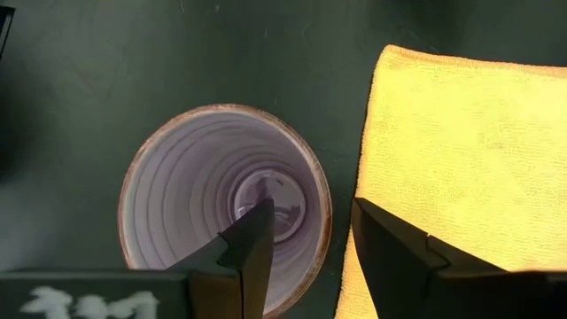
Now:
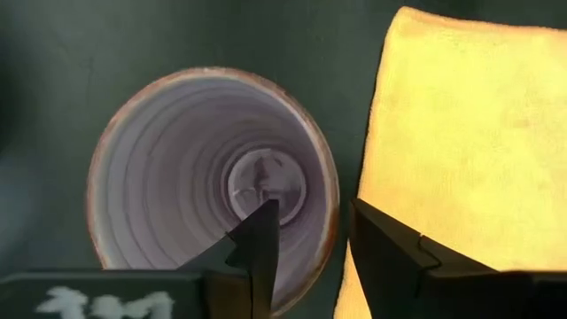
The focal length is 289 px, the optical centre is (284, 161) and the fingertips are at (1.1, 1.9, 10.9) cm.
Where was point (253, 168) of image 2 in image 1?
[257, 187]
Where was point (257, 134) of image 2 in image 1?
[260, 157]
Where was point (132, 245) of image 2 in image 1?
[153, 254]
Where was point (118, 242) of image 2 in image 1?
[142, 252]
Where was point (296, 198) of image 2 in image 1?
[296, 214]
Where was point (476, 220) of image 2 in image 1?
[460, 231]
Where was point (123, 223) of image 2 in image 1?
[146, 235]
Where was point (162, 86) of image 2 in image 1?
[184, 120]
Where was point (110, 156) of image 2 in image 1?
[138, 177]
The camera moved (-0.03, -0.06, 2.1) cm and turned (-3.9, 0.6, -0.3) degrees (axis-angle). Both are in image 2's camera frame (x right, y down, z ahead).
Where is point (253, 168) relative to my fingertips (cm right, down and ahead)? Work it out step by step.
In image 1: (257, 187)
Lens distortion: small
Without the rotation = (257, 187) rotated by (3.9, -0.6, 0.3) degrees = (254, 167)
Shift in x = 254 - 253 = 1 px, too small to triangulate
Depth ≈ 17.2 cm
Right of the camera = (x - centre x) · depth / focal length = (253 - 284) · 17.2 / 289 = -1.8 cm
Down from the camera = (y - centre y) · depth / focal length = (168 - 161) · 17.2 / 289 = 0.4 cm
From the fingertips = (right, down, depth) - fingertips = (-1.8, 0.4, 17.2) - (1.1, 1.9, 10.9) = (-2.9, -1.5, 6.3) cm
Would the fingertips close on that exact spot? no
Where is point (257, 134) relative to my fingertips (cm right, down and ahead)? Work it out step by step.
In image 1: (260, 157)
Lens distortion: small
Without the rotation = (260, 157) rotated by (3.9, -0.6, 0.3) degrees = (257, 137)
Shift in y = 137 - 134 = 3 px, too small to triangulate
Depth ≈ 14.9 cm
Right of the camera = (x - centre x) · depth / focal length = (257 - 284) · 14.9 / 289 = -1.4 cm
Down from the camera = (y - centre y) · depth / focal length = (134 - 161) · 14.9 / 289 = -1.4 cm
From the fingertips = (right, down, depth) - fingertips = (-1.4, -1.4, 14.9) - (1.1, 1.9, 10.9) = (-2.5, -3.3, 4.0) cm
Would the fingertips close on that exact spot? no
